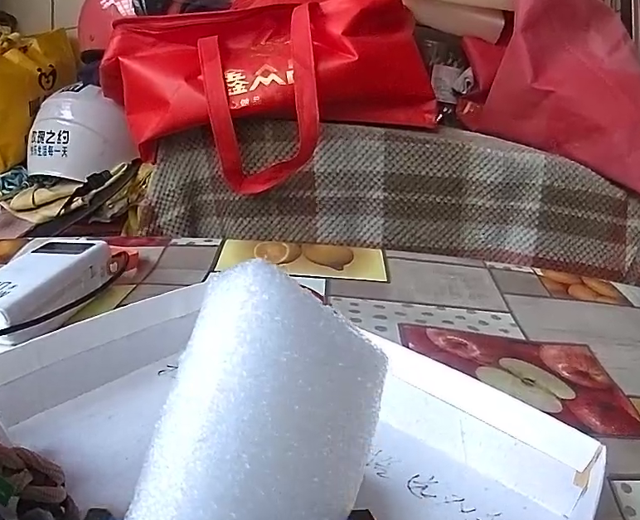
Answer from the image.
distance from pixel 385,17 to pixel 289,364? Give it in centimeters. 58.2 cm
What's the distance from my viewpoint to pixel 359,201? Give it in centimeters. 62.6 cm
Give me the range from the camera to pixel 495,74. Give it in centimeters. 67.9 cm
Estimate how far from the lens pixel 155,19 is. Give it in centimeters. 58.6 cm
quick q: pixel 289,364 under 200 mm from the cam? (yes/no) yes
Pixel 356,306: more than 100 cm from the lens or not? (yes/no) no
